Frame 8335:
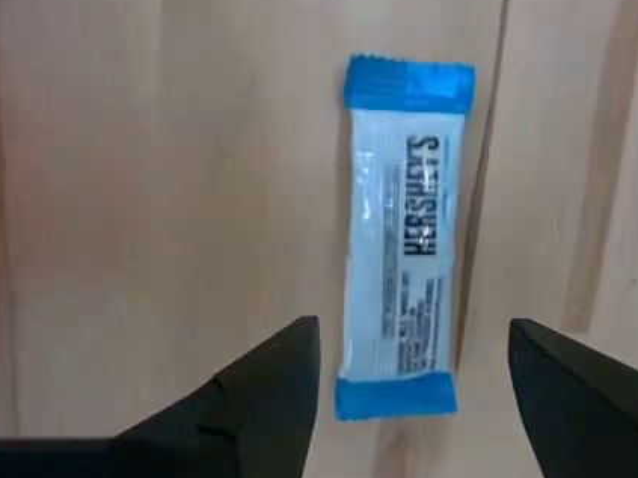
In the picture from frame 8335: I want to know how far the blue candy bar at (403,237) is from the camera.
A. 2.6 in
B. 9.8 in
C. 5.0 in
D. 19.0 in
C. 5.0 in
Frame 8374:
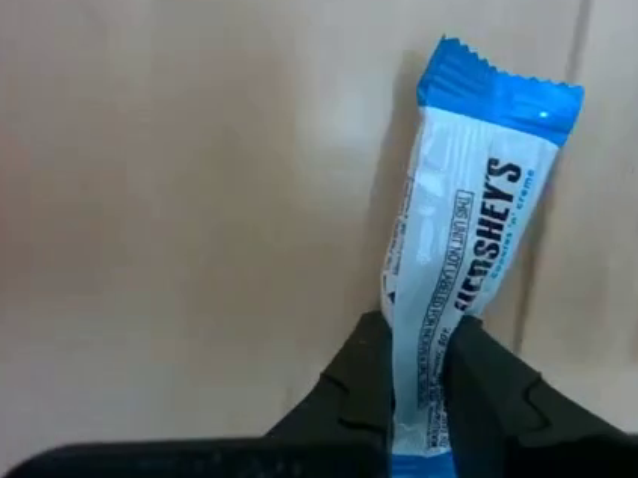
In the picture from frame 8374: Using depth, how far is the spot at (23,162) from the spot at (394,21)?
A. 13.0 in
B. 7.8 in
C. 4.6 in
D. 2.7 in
D. 2.7 in
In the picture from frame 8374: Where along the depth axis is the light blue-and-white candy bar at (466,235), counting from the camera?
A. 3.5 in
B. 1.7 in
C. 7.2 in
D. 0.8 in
A. 3.5 in
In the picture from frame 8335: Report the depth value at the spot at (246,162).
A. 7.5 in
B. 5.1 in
B. 5.1 in
